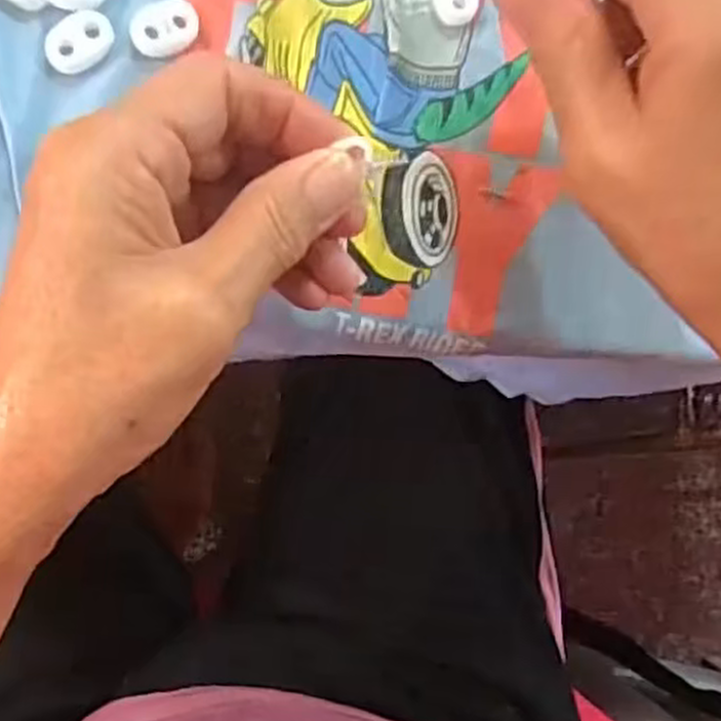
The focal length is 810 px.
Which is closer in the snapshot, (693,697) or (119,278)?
(119,278)

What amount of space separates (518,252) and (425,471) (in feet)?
0.513

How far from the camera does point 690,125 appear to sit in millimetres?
222

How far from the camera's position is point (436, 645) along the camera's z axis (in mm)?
409

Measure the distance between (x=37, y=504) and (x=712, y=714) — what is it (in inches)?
24.63

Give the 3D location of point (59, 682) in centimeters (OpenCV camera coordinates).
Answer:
(-14.3, 15.3, 36.2)

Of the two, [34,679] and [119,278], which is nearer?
[119,278]

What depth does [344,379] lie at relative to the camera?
1.370ft

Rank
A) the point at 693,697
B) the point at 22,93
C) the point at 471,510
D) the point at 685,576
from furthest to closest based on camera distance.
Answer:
the point at 685,576 → the point at 693,697 → the point at 471,510 → the point at 22,93

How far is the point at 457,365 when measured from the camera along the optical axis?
15.89 inches

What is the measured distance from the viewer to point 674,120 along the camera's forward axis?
22.4cm

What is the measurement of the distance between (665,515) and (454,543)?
0.533 m

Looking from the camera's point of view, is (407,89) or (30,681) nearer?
(407,89)

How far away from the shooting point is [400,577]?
1.364 ft

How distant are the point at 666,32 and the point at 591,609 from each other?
791mm

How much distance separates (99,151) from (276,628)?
285 mm

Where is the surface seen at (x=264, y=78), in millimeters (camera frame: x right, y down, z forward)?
(-25, -71, 214)

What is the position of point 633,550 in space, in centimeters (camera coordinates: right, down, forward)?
(29.2, 20.7, 89.3)

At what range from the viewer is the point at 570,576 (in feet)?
2.975

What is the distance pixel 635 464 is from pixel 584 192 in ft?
2.244

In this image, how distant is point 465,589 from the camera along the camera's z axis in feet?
1.384

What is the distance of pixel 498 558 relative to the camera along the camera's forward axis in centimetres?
43.6

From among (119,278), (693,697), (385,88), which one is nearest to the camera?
(119,278)
